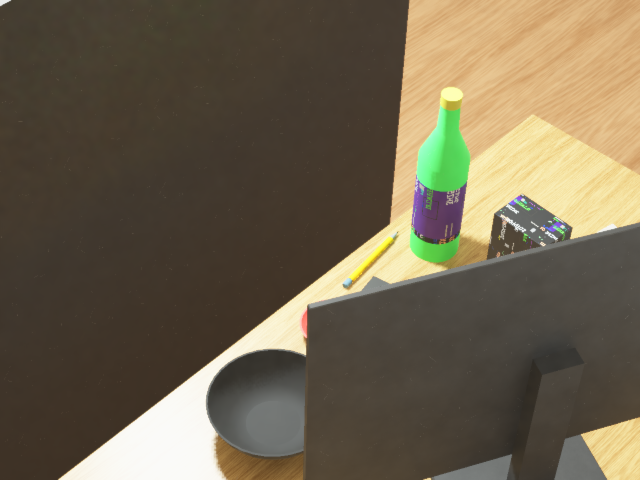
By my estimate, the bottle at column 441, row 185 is 6.3 ft from the camera.
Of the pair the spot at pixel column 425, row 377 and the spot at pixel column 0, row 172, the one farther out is the spot at pixel column 0, row 172.
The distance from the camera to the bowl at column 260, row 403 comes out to 6.0 ft.
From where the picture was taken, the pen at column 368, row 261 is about 6.7 ft away.
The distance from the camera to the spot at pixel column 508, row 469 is 5.8 ft.
